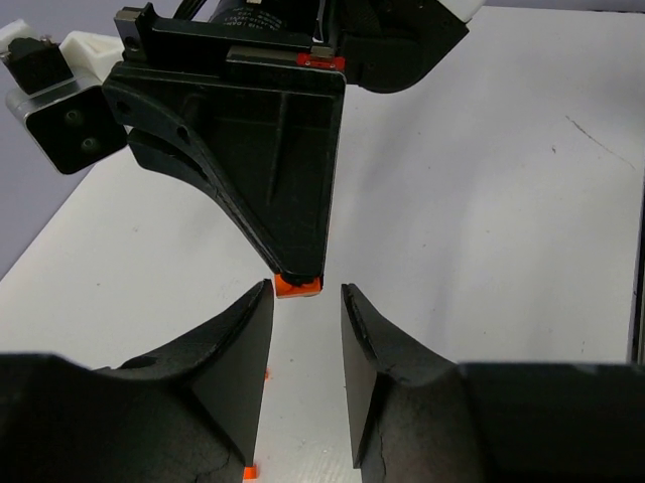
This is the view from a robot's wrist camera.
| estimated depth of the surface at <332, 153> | 6.2 inches |
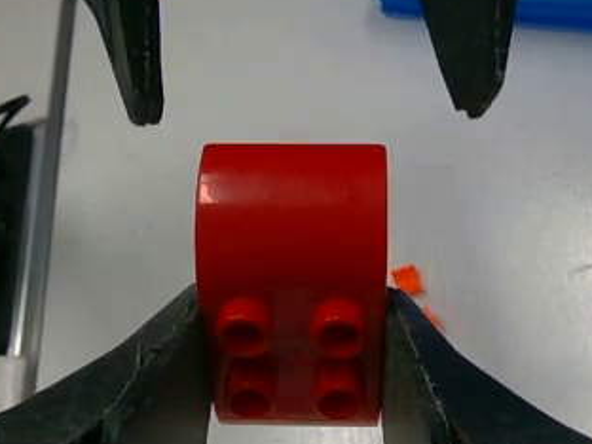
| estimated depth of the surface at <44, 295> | 22.5 inches |
